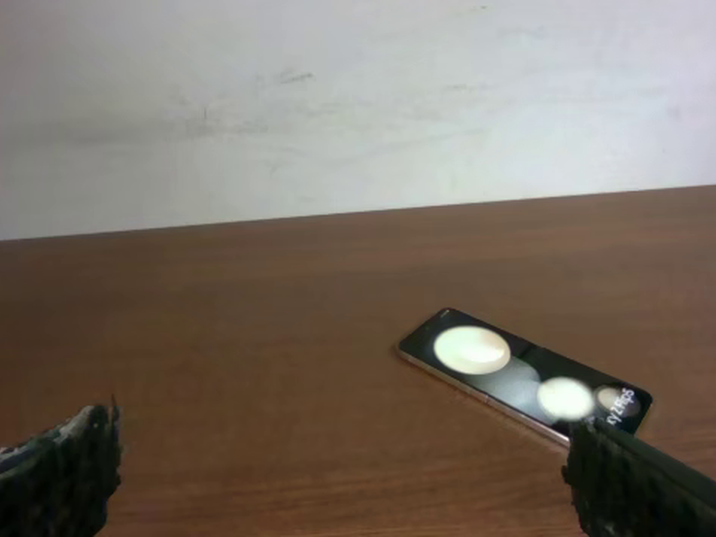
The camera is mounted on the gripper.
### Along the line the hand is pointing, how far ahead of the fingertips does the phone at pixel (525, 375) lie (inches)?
8.0 inches along the approach axis.

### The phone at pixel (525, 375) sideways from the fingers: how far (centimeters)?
12.2 centimeters to the right, roughly.

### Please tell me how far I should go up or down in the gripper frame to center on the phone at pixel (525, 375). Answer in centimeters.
Move the gripper 14.5 centimeters down.

